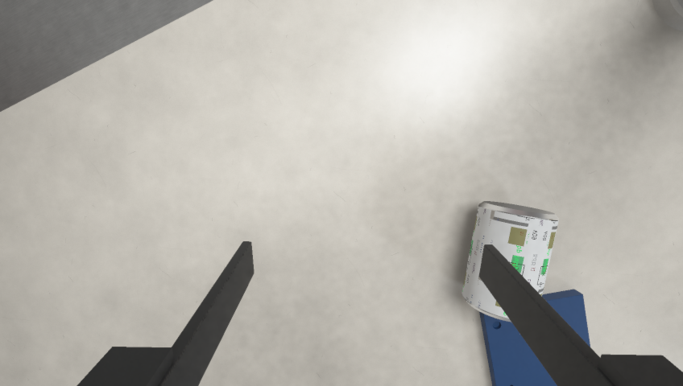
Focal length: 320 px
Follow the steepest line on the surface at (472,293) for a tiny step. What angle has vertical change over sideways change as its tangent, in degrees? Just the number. 70
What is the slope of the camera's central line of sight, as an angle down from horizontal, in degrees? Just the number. 83
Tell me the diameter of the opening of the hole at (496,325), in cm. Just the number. 1.0
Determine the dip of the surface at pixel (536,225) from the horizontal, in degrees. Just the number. 3
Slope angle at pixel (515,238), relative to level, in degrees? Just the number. 22
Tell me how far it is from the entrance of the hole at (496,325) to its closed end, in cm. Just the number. 0.4
